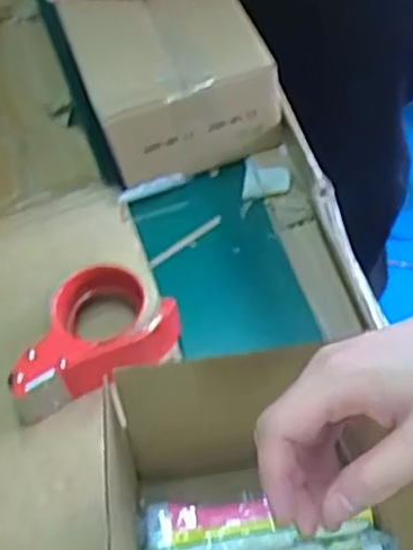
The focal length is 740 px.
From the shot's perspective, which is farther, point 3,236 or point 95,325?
point 3,236

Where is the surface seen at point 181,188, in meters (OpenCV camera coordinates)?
(-0.025, -0.089, 0.761)

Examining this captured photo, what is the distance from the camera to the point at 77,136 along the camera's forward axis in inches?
31.89

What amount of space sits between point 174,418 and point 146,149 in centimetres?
30.7

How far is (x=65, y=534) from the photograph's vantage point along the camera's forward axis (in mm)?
597

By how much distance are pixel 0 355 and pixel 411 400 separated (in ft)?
1.53

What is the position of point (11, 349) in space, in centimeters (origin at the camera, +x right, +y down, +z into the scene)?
(-17.5, 6.7, 69.5)

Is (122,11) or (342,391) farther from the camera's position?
(122,11)

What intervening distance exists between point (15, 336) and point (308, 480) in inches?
16.26

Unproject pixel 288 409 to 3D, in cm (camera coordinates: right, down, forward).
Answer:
(3.6, 5.9, 32.4)

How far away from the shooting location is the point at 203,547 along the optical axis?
20.40 inches

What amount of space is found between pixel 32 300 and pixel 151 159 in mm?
177

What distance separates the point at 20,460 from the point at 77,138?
1.138ft

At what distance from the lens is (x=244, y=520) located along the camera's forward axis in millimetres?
528

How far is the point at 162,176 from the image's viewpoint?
756mm

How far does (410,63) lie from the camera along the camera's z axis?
0.97 meters

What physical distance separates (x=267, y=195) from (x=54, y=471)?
325 millimetres

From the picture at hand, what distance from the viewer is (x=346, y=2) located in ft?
2.69

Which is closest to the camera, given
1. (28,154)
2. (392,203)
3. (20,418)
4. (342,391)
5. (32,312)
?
(342,391)

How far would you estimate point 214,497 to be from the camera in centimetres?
59.9

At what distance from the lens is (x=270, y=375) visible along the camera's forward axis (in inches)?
18.58

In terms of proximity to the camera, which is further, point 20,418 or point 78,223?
point 78,223

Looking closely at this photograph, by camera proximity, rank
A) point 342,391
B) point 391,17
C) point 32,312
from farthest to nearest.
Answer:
point 391,17 > point 32,312 > point 342,391
